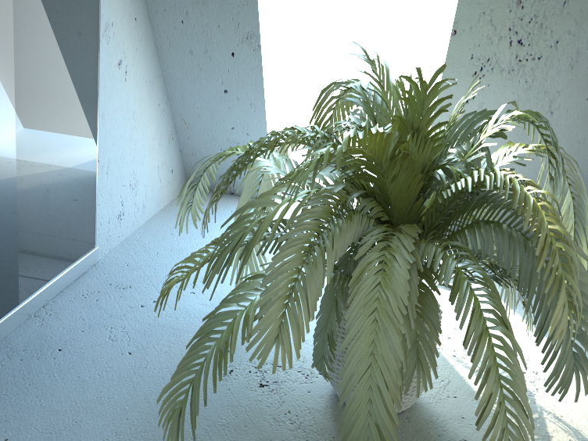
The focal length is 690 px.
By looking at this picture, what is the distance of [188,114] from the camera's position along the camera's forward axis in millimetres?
2946

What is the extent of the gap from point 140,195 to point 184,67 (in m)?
0.53

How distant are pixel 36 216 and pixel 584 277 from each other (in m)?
1.44

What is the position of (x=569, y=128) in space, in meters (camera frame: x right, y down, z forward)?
(1.01, -0.34, 2.55)

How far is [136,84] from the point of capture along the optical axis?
2.53 metres

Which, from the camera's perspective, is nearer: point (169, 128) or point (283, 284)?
point (283, 284)

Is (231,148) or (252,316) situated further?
(231,148)

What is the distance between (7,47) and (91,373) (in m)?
0.84

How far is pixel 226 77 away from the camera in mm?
2717

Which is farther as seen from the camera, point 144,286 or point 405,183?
point 144,286

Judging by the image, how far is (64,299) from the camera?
216 cm

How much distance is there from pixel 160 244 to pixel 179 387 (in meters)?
1.37

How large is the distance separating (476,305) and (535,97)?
138 cm

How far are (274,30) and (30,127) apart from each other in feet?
3.86

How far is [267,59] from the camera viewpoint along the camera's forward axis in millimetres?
2698

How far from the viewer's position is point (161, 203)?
3.03 m

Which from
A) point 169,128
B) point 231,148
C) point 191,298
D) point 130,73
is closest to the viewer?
point 231,148

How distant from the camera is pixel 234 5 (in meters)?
2.42

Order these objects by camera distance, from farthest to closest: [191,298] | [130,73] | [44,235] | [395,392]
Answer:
[130,73], [191,298], [44,235], [395,392]

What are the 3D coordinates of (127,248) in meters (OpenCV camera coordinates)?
(-0.62, 0.10, 2.59)

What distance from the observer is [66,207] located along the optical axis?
215cm

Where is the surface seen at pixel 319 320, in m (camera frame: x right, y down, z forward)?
(0.06, 0.23, 1.56)

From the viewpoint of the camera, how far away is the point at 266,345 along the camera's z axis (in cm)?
132
